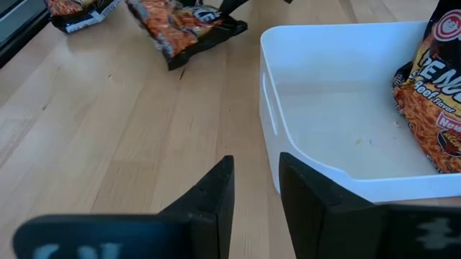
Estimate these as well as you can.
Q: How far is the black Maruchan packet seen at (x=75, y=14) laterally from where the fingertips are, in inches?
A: left 8.7
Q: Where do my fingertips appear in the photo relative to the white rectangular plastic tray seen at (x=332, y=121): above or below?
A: below
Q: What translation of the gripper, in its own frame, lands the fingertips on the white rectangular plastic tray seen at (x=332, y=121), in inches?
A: right 3.7, down 0.8, forward 5.1
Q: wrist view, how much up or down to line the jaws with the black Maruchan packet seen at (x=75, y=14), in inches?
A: up 3.6
